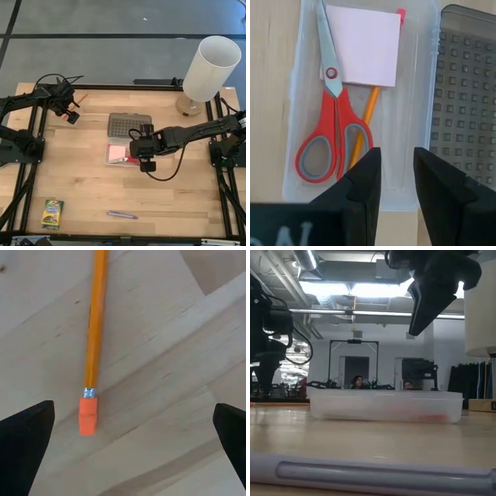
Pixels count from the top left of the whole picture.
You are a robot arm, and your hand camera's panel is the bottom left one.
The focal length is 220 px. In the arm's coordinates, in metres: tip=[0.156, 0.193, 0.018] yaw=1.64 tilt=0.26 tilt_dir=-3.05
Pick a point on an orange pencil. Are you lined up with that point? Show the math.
Orange pencil: at (94, 326)
Spot straight below the gripper: (131, 401)
Error right in the image ~ -0.022 m
Error up in the image ~ 0.046 m
Image right, in the arm's axes = (cos(yaw), sin(yaw)) = (cos(1.64), sin(1.64)) = (-0.069, 0.998)
Image up, in the arm's axes = (-sin(yaw), cos(yaw)) = (-0.998, -0.069)
Move = error right * image right + error up * image up = -0.022 * (-0.069, 0.998) + 0.046 * (-0.998, -0.069) = (-0.044, -0.025) m
Goal = tip + move = (0.156, 0.193) + (-0.044, -0.025) = (0.112, 0.168) m
Length of the move = sqrt((-0.044)**2 + (-0.025)**2) = 0.051 m
Lined up (within 0.02 m)? 0.051 >= 0.02, so no
